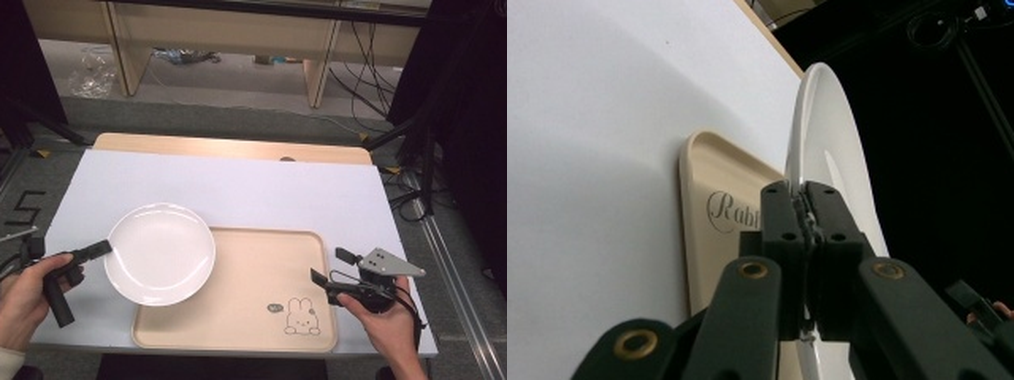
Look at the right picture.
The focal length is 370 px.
### I'm wondering how far the point at column 762, row 178 is from the plate at column 832, row 154. In cm, please. Number only.
9.4

### what's the real distance the point at column 837, row 242 to the point at column 691, row 223
In cm, please. Number only.
13.3

### Camera-to-plate at column 832, row 154 range? In cm, please. Number only.
23.9

### How far does the point at column 722, row 168 sit from the point at column 944, row 36? In cm, please. Number only.
122.9

### I'd like the distance from the camera to the point at column 722, row 168. In cm, please. Number only.
27.2

### Camera-to-point at column 762, row 178 range? In cm, please. Number only.
32.2

### How much is the distance from the point at column 774, row 98 to the point at column 860, row 41? In cm, please. Number only.
103.2

### Is it the case that the point at column 691, row 223 is closer to the camera than the point at column 774, row 98? Reply YES or NO.
YES

